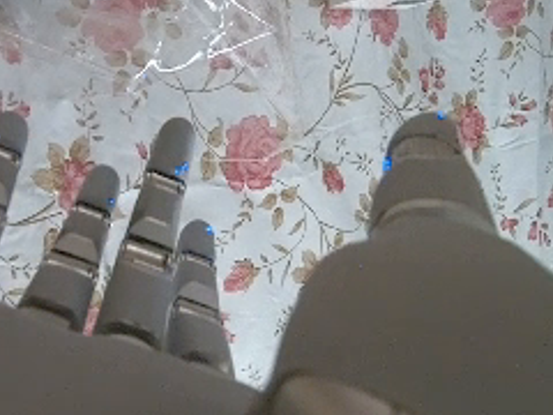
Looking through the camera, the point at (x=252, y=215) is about 60.0cm away.
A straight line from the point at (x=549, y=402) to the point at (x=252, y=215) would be 54.9cm long.
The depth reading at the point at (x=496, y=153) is 84.7cm.
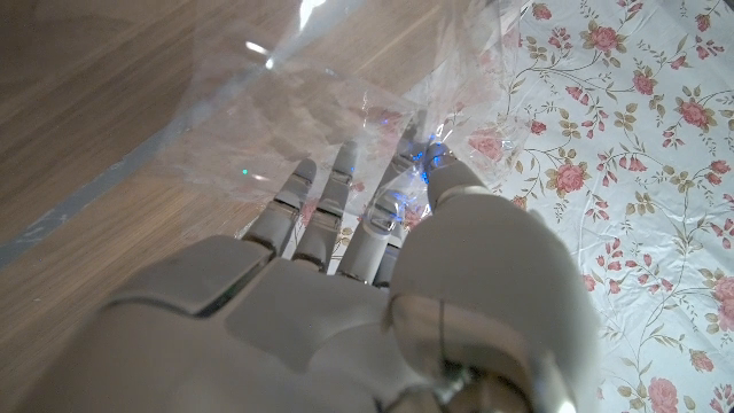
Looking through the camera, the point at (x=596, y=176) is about 53.2cm away.
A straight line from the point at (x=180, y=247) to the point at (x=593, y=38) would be 90.6cm long.
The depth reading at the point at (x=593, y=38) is 57.6cm.
